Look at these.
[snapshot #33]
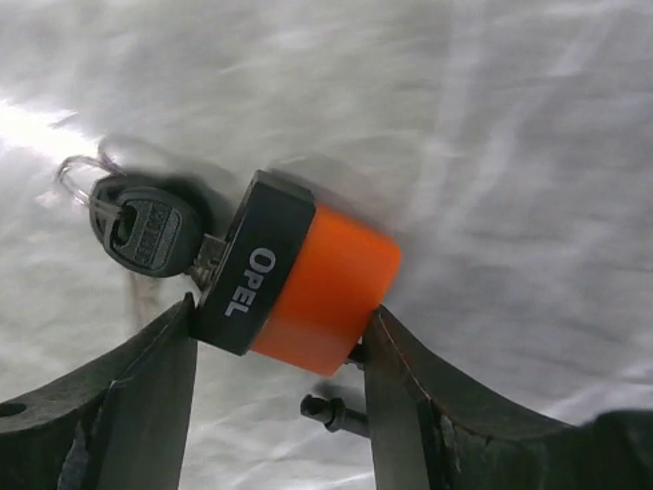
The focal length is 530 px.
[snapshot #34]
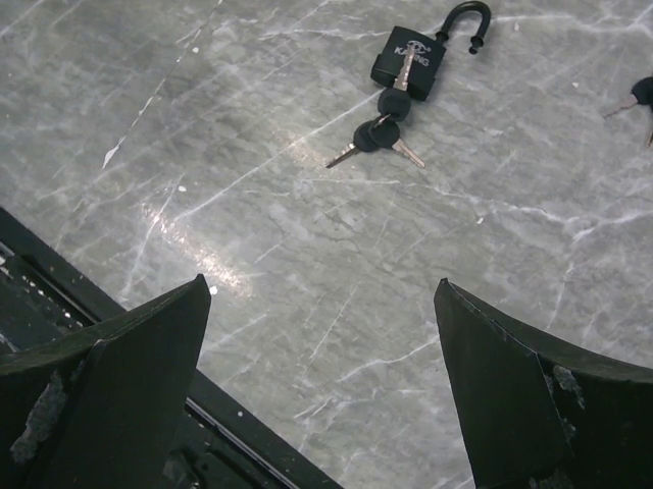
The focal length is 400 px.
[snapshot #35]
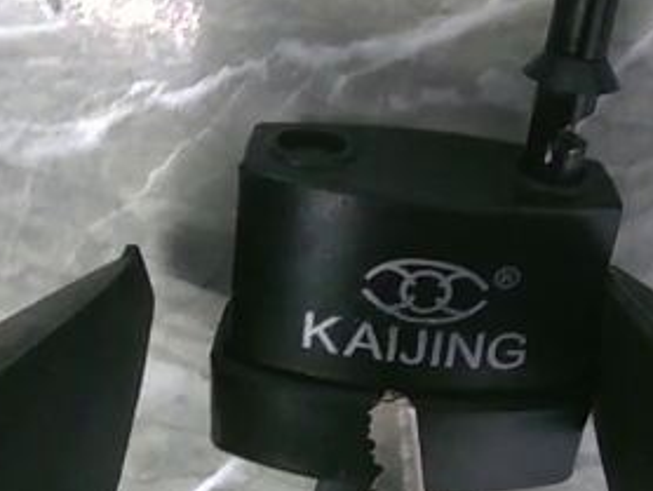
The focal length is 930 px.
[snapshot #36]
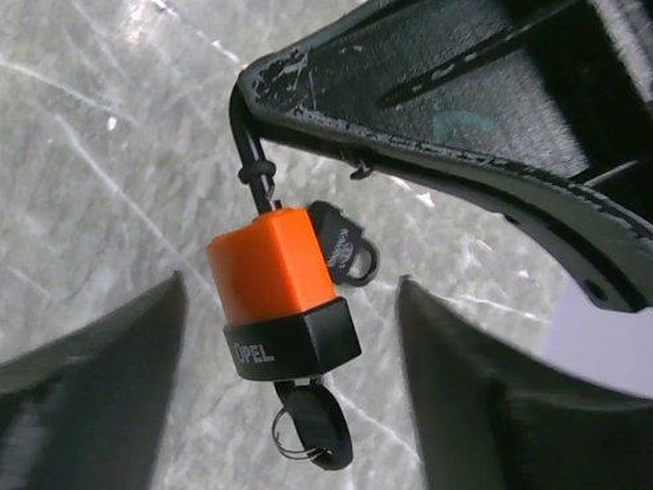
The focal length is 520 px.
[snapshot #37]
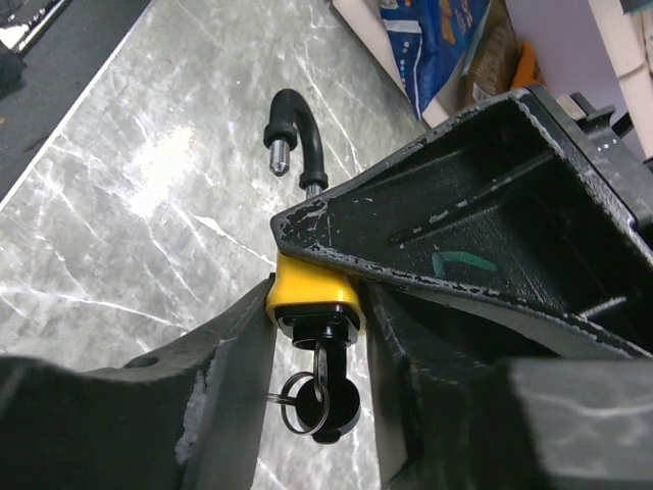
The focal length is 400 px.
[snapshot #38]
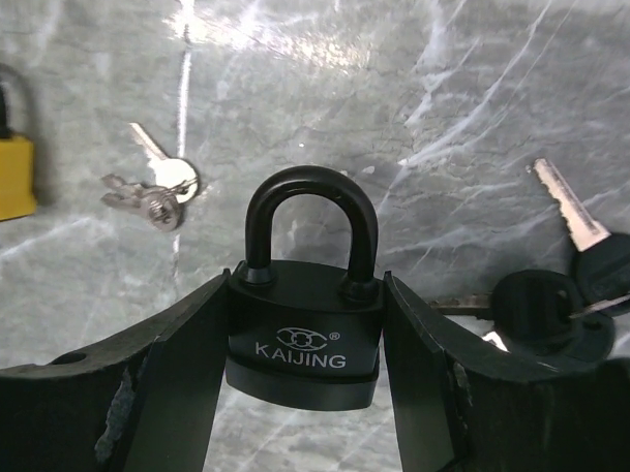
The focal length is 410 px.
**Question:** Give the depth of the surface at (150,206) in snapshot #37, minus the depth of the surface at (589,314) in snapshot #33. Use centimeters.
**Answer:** 12.8 centimeters.

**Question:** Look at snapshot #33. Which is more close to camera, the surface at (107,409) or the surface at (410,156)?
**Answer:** The surface at (107,409).

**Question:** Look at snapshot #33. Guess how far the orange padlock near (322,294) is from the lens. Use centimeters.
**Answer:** 13.5 centimeters.

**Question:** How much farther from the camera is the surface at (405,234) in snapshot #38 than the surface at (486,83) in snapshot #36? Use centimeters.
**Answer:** 3.3 centimeters.

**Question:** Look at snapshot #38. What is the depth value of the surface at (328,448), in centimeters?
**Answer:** 20.9 centimeters.

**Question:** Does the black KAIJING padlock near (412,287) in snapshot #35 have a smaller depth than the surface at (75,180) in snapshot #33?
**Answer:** Yes.

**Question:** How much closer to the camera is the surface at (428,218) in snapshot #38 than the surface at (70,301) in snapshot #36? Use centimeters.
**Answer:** 16.6 centimeters.

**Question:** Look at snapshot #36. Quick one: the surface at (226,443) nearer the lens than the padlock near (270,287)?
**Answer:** No.

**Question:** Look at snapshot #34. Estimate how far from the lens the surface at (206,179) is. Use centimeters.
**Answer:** 39.9 centimeters.

